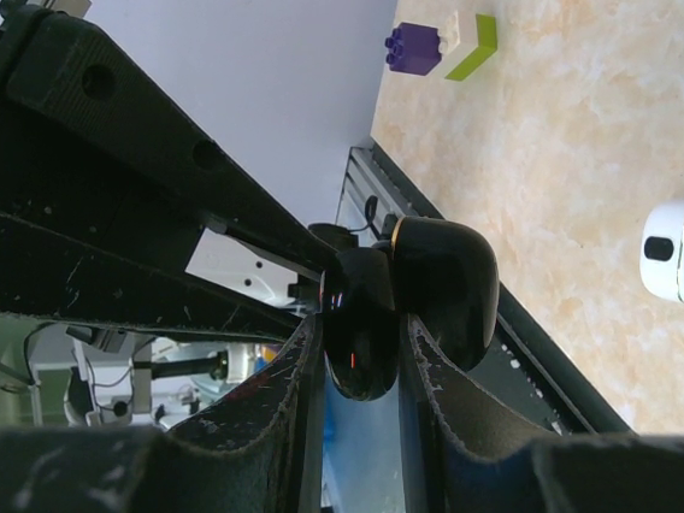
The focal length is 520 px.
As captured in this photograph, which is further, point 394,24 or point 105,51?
point 394,24

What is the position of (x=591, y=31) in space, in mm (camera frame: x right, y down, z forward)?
(170, -153, 339)

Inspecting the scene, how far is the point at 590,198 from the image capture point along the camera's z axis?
33.6cm

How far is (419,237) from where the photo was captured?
0.135 m

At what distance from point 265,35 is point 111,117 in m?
0.655

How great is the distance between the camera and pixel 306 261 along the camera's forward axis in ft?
0.519

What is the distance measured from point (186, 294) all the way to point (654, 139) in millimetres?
278

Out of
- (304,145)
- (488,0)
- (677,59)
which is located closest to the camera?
(677,59)

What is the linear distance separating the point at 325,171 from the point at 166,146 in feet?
2.358

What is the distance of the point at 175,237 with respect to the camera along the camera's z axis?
17.2cm

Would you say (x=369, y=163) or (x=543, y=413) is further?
(x=369, y=163)

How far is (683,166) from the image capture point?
0.271 m

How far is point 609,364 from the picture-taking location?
1.037 feet

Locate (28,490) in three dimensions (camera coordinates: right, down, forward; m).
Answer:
(-0.022, 0.017, 0.038)

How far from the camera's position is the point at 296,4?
2.304 feet

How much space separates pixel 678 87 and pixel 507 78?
17.3 cm

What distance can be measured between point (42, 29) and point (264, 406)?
91 millimetres

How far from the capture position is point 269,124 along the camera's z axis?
78.2cm

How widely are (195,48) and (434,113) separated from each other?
350mm

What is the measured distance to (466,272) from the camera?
135mm

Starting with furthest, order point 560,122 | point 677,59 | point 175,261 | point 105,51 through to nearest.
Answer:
point 560,122 → point 677,59 → point 175,261 → point 105,51

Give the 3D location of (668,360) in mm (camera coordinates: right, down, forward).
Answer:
(182, 58, 276)

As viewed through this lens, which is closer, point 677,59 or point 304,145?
point 677,59
